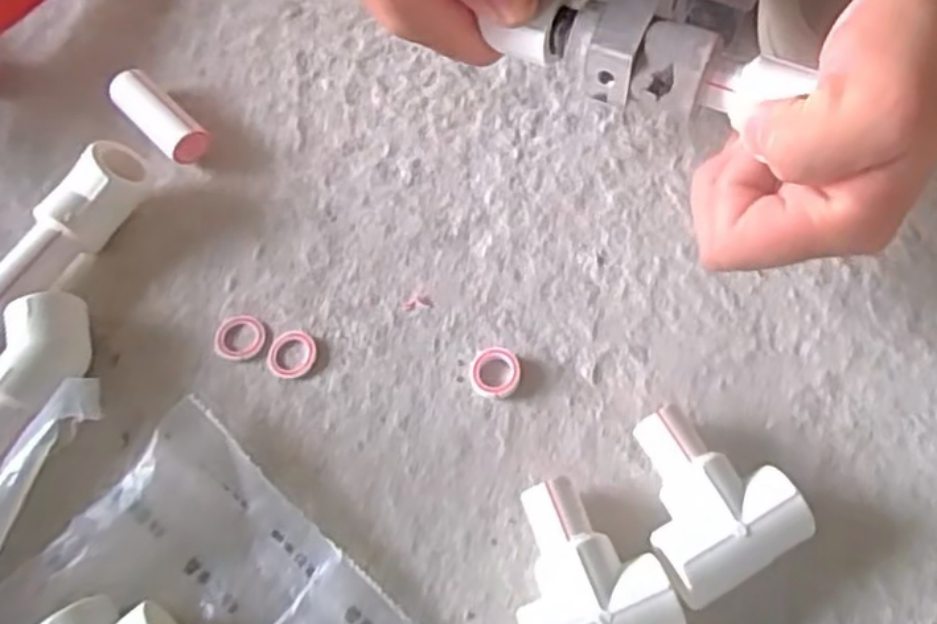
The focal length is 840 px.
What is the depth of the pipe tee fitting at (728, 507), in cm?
31.6
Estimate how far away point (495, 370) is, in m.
0.349
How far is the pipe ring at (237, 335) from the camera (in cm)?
35.8
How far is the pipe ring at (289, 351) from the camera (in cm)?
35.6
